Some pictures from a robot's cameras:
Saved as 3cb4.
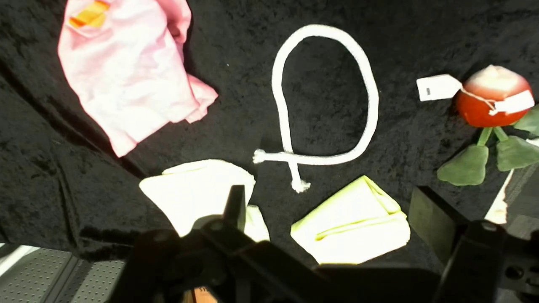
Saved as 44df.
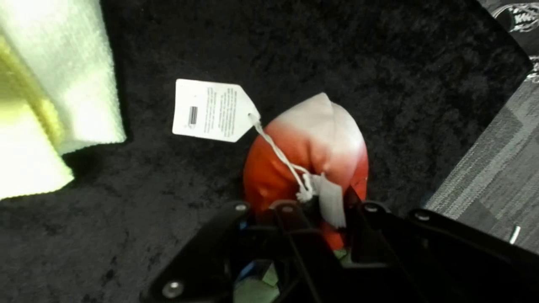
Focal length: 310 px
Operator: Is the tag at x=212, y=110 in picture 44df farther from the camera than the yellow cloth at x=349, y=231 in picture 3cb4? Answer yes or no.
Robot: No
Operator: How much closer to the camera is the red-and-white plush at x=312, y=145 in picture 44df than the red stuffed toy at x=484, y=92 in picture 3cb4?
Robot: 0.228 m
